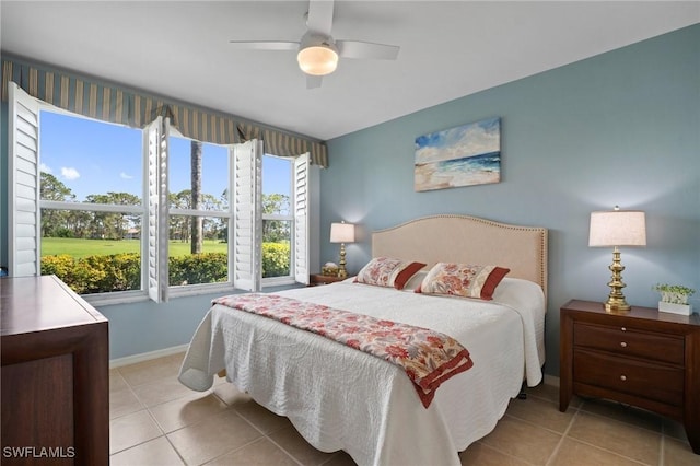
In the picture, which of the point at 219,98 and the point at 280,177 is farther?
the point at 280,177

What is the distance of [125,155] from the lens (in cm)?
340

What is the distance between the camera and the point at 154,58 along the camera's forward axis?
267 cm

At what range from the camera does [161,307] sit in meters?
3.44

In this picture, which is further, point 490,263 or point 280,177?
point 280,177

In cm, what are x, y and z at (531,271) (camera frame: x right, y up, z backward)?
(153, -33, -287)

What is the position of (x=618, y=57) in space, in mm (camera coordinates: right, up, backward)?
(2027, 1325, -2561)

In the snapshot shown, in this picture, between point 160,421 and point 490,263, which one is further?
point 490,263

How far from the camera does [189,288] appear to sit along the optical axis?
3756 mm

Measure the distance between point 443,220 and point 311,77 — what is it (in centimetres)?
190

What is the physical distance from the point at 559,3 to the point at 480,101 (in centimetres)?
123

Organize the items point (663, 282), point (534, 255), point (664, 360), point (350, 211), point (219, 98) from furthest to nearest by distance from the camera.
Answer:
point (350, 211) → point (219, 98) → point (534, 255) → point (663, 282) → point (664, 360)

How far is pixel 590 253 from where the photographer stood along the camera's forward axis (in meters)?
2.67

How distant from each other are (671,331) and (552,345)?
36.8 inches

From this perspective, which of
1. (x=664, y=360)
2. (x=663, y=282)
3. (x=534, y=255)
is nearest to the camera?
(x=664, y=360)

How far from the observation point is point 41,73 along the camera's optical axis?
108 inches

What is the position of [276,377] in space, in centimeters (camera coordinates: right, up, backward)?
(-42, -83, -194)

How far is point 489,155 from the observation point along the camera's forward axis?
320 cm

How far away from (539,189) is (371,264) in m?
1.68

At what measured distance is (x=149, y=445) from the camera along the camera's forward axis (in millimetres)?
1944

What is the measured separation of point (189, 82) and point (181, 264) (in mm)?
1882

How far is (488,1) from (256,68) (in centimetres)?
179

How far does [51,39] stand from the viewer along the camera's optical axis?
242cm
